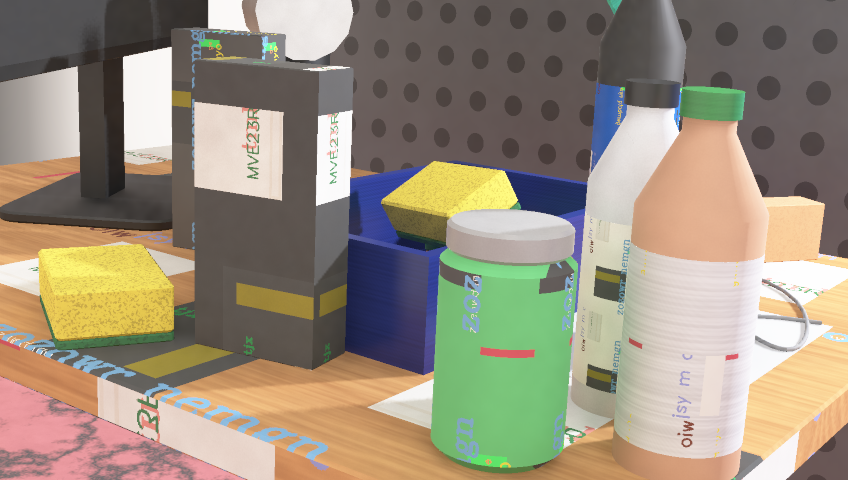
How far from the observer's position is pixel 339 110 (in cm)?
67.9

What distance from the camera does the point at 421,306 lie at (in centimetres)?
69.0

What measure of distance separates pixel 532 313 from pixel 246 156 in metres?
0.232

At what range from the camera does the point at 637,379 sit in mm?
564

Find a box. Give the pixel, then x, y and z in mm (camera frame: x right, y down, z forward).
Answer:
(272, 208), at (-92, -19, 686)

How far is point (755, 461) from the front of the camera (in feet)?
1.953

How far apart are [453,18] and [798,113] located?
1.538ft

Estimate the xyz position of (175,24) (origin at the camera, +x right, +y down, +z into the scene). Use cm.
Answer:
(-27.6, -24.0, 126.2)

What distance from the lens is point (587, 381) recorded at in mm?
648

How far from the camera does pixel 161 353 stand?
0.714 metres

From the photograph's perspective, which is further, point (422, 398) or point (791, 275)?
point (791, 275)

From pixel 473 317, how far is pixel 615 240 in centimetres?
11.6

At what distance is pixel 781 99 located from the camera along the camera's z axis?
1235 mm

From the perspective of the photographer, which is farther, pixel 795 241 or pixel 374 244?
pixel 795 241

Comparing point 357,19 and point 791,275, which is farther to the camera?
point 357,19

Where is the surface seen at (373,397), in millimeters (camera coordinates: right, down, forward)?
(-29, 91, 658)

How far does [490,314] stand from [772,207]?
0.545 metres

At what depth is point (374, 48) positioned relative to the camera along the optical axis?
5.129ft
